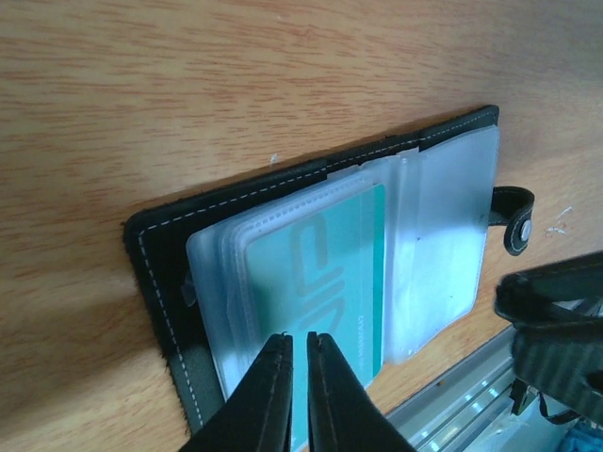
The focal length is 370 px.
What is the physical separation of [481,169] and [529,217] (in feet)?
0.103

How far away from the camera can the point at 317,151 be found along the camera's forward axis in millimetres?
108

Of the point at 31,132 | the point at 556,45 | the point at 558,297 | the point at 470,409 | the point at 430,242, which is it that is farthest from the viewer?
the point at 470,409

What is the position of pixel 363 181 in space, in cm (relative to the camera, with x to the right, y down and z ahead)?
(2.0, -1.3, 11.3)

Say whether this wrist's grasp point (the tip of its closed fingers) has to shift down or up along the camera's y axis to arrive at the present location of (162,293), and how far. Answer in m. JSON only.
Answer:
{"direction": "up", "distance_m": 0.017}

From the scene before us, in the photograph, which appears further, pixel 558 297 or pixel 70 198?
pixel 558 297

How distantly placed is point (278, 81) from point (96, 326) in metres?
0.073

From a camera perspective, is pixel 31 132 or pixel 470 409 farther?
pixel 470 409

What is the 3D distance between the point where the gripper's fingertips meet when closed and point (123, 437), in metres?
0.054

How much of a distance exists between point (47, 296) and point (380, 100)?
104mm

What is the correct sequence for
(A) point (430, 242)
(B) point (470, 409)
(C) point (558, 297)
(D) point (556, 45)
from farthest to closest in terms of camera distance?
(B) point (470, 409) → (D) point (556, 45) → (A) point (430, 242) → (C) point (558, 297)

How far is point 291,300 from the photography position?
0.105 m

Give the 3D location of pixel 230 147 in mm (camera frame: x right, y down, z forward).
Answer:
(-17, -19, 91)

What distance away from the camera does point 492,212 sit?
17.0 cm

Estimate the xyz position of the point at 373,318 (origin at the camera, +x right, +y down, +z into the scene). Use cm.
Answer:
(2.8, 3.6, 13.8)

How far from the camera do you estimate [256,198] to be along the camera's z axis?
96mm

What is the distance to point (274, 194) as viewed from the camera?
0.099m

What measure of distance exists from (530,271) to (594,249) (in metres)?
0.344

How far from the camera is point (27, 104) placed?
6.5cm

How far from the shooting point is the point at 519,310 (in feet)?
0.386

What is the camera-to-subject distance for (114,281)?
8.4 centimetres

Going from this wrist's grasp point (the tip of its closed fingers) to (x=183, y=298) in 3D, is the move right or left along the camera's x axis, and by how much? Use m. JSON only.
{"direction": "left", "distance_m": 0.029}

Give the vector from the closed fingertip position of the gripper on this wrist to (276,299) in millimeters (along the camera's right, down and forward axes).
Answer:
(-7, -13, 5)

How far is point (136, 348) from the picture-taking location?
0.093 meters

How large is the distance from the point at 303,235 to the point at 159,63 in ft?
0.176

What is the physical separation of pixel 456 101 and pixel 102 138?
12.6 centimetres

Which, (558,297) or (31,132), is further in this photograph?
(558,297)
